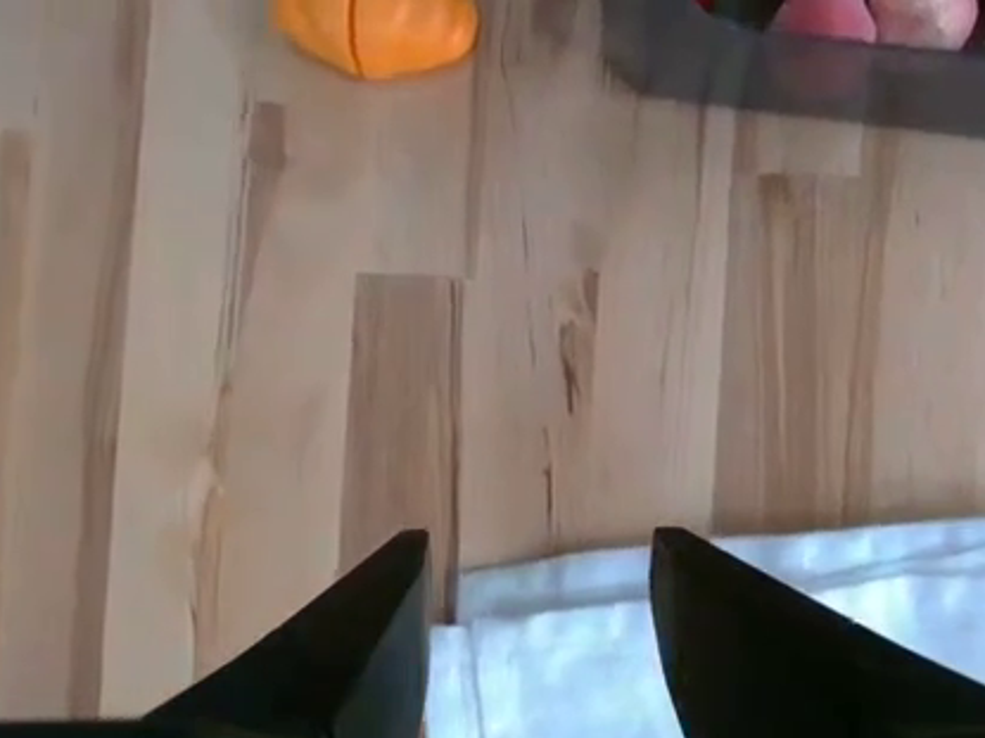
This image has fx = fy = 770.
[request] From the camera's view, to sweep the smooth orange segmented fruit seen at (380, 39) away from the gripper, do you sweep to the right?
[reply] No
[request] Which of the gripper's sides, left or right, faces the smooth orange segmented fruit seen at (380, 39) from the wrist camera's view?
[reply] Left
